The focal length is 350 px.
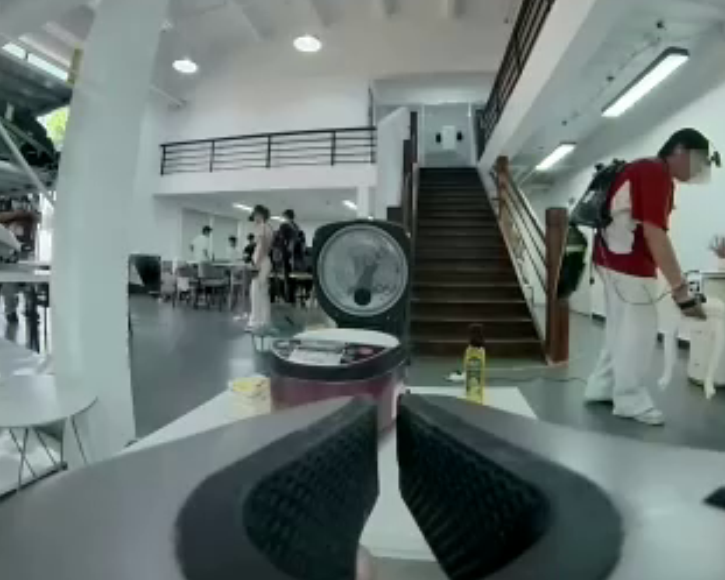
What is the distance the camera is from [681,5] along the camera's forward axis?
1.352 meters

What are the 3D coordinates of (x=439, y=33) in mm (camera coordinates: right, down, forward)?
(1444, -4836, 5457)

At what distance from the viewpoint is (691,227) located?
2.217 m

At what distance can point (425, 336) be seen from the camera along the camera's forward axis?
3.139 m

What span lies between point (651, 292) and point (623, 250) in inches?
10.21

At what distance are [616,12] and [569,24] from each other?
1.263 feet

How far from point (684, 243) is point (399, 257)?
3.016m

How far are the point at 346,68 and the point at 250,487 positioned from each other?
7.226 metres

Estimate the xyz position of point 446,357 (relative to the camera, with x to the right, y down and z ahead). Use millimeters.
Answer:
(690, 575, 2905)

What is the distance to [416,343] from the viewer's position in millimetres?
3076

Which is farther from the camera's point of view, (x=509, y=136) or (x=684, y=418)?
(x=509, y=136)

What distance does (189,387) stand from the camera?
2368 millimetres

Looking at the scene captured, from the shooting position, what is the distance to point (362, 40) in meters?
5.697

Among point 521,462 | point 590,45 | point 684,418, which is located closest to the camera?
point 521,462

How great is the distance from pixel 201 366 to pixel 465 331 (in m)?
2.266

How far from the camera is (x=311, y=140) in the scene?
20.658 ft

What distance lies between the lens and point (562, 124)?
356.5 cm

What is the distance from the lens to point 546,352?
2751 millimetres

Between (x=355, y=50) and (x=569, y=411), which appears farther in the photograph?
(x=355, y=50)

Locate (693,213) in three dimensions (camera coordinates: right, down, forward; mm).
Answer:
(2734, -523, 2174)

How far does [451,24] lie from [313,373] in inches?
287.07

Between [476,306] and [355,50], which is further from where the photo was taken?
[355,50]

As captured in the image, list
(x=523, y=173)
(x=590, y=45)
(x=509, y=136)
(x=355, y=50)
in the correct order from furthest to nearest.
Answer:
(x=355, y=50) > (x=523, y=173) > (x=509, y=136) > (x=590, y=45)
